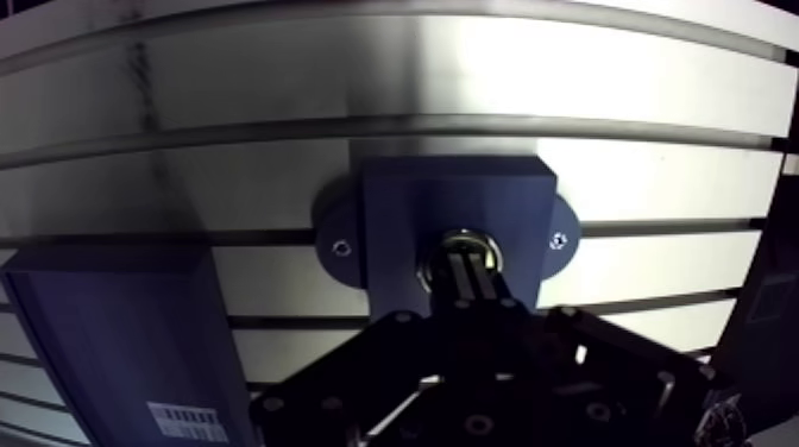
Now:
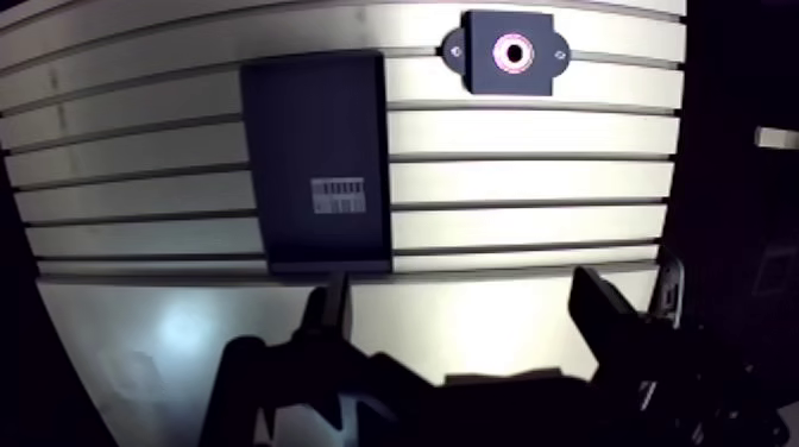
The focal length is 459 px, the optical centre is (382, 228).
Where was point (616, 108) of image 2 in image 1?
[644, 299]
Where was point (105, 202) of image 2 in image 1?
out of view
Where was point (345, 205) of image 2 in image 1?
[200, 432]
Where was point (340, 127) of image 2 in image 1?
[164, 349]
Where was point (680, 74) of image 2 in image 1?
[756, 233]
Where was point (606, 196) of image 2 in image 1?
hidden
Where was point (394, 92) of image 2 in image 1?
[238, 301]
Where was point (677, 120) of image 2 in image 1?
[736, 299]
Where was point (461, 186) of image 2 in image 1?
hidden
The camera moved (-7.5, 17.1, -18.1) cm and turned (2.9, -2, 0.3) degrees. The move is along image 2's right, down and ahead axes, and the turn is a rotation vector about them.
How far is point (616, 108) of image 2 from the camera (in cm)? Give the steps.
Match in image 1: (644, 299)
Lens distortion: too large to triangulate
Estimated depth: about 40.4 cm
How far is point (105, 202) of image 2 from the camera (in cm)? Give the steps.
Match in image 1: out of view, so can't triangulate
Estimated depth: about 45.2 cm
